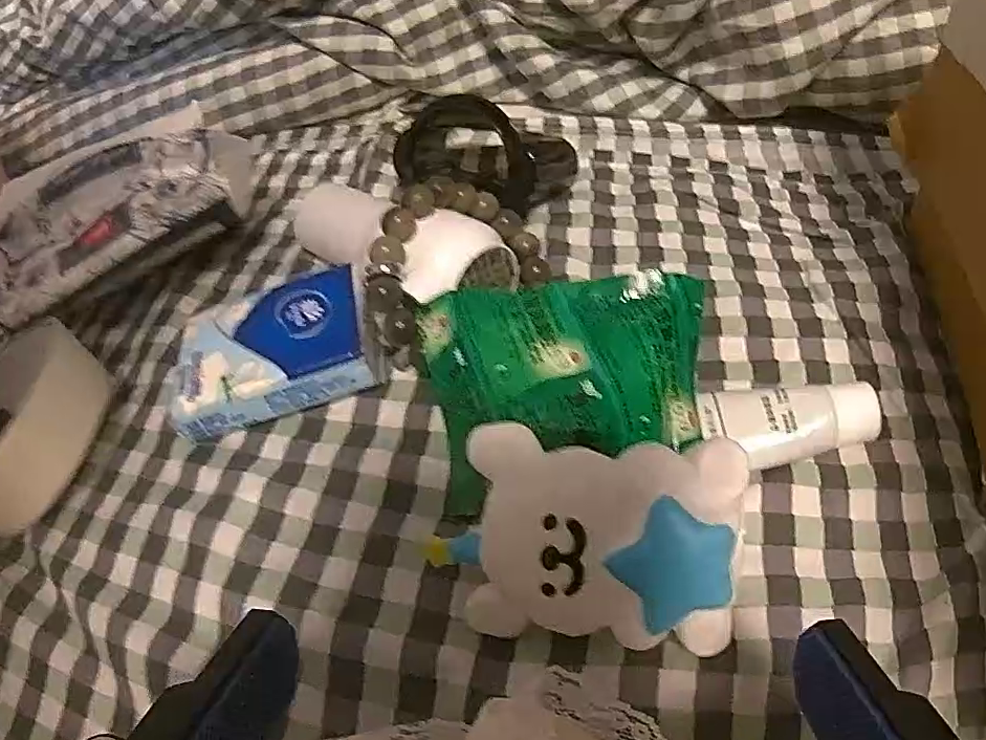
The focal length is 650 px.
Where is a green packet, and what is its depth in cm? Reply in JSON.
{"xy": [592, 365], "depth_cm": 17.3}
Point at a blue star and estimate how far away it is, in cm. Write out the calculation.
Position in the image: (674, 568)
Edge pixels: (633, 591), (729, 527)
Span in pixels = √((729 - 633)² + (591 - 527)²) = 115 px
True span ≈ 2.4 cm
Depth = focal length × true span / span in pixels = 650 × 2.4 / 115 = 13.6 cm
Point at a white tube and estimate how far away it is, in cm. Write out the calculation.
Position in the image: (779, 427)
Edge pixels: (789, 388), (793, 461)
Span in pixels = √((793 - 789)² + (461 - 388)²) = 73 px
True span ≈ 2.2 cm
Depth = focal length × true span / span in pixels = 650 × 2.2 / 73 = 19.6 cm
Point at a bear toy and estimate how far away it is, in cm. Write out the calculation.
Position in the image: (587, 540)
Edge pixels: (478, 524), (739, 550)
Span in pixels = √((739 - 478)² + (550 - 524)²) = 262 px
True span ≈ 6.0 cm
Depth = focal length × true span / span in pixels = 650 × 6.0 / 262 = 14.9 cm
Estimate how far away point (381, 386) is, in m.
0.215
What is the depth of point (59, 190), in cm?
20.5
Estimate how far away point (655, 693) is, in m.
0.149
